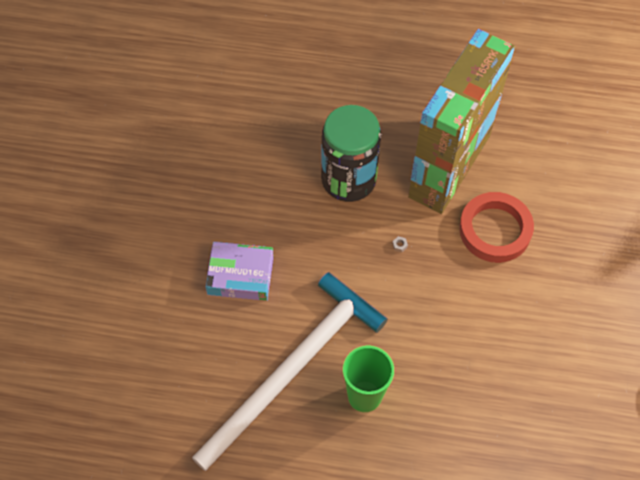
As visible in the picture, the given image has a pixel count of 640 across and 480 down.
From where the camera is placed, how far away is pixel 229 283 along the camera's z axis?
4.760 feet

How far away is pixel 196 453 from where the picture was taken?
1348mm

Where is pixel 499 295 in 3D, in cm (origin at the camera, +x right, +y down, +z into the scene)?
(26.1, 8.1, 147.7)

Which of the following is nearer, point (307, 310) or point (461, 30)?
point (307, 310)

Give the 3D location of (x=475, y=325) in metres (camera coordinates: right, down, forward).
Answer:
(0.223, 0.122, 1.455)

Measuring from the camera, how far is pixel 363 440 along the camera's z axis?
1.38 metres

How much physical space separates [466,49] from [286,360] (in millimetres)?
495

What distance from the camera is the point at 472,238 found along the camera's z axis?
1.49 m

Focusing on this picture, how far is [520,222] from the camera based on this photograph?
152.0cm

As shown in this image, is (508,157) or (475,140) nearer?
(475,140)

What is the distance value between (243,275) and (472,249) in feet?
1.11

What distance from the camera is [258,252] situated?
1474mm

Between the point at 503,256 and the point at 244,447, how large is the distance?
46.3 centimetres

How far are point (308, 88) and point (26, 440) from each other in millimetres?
694

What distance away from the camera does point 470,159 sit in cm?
153.1

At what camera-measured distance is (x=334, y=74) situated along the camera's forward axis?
1.66 m
